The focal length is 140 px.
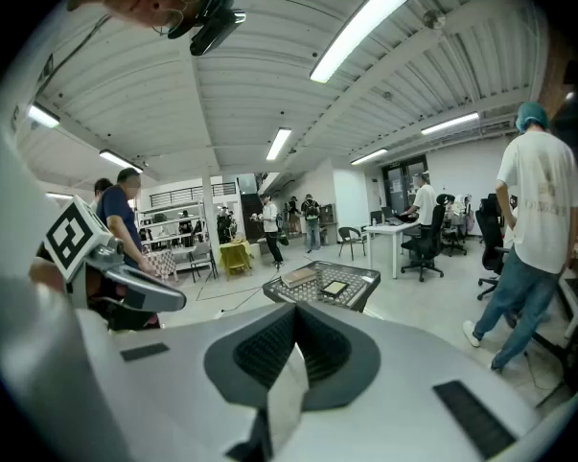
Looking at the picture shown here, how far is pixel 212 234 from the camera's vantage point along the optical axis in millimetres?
3962

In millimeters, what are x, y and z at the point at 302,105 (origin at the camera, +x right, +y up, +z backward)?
(205, 2073, -1952)

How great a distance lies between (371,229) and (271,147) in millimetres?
2323

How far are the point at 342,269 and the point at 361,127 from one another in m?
3.280

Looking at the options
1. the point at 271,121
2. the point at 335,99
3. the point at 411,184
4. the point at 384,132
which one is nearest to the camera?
the point at 335,99

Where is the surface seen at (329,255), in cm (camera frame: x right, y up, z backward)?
(101.4, -61.9, -354.4)

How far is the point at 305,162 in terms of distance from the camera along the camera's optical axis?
4574 mm

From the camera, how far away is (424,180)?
181.9 cm

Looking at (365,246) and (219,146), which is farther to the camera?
(365,246)

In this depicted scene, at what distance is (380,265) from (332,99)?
3.021m

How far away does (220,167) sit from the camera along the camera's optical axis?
13.310 feet

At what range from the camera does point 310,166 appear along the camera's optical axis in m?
4.943

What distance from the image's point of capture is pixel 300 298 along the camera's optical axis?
805mm

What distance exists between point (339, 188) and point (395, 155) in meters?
2.436

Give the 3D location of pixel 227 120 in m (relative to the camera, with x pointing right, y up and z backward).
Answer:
(-1.080, 1.917, -2.059)

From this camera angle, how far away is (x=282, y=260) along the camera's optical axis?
11.354ft

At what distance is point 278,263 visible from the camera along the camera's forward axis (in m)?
3.421

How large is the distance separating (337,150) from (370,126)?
1.352m

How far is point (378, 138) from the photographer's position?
10.167ft

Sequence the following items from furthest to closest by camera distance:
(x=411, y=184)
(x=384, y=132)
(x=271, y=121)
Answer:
(x=411, y=184)
(x=384, y=132)
(x=271, y=121)

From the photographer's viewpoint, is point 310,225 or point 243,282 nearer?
point 243,282

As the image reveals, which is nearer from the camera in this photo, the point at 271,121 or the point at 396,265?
the point at 396,265

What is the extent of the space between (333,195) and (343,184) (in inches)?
20.68
